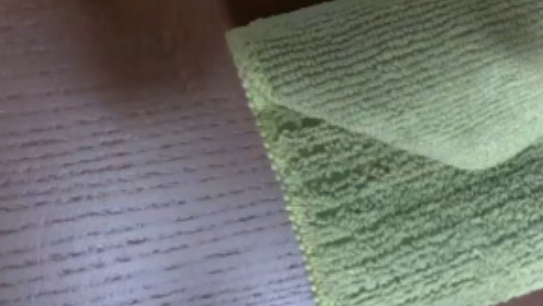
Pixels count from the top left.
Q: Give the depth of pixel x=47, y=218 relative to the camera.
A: about 171 millimetres
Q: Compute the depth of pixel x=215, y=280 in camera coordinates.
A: about 180 millimetres
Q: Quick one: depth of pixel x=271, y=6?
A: about 160 millimetres
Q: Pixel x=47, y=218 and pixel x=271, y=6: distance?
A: about 79 millimetres
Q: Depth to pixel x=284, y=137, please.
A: about 155 millimetres
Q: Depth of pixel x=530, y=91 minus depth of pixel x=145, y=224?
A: about -30 millimetres
